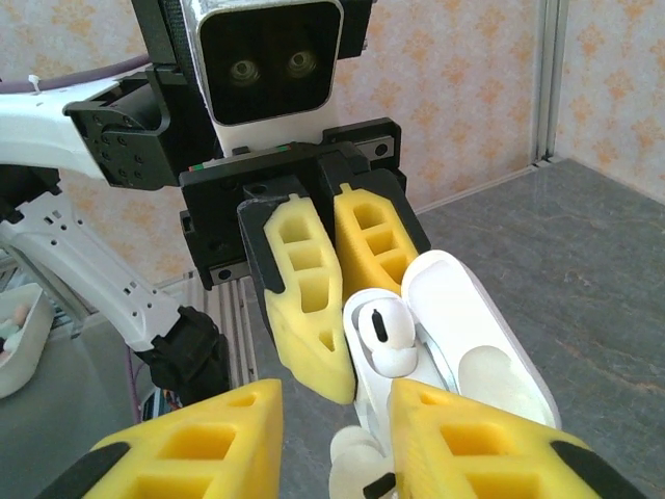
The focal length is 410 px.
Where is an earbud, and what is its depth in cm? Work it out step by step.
Position in the image: (387, 327)
Endpoints: (384, 298), (390, 377)
Apparent size = √((390 − 384)² + (377 − 298)²) = 79 px
True size ≈ 2.1 cm
Distance = focal length × true size / apparent size = 410 × 2.1 / 79 = 10.9 cm
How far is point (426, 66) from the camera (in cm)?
74.0
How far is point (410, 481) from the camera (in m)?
0.07
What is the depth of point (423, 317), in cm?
11.5
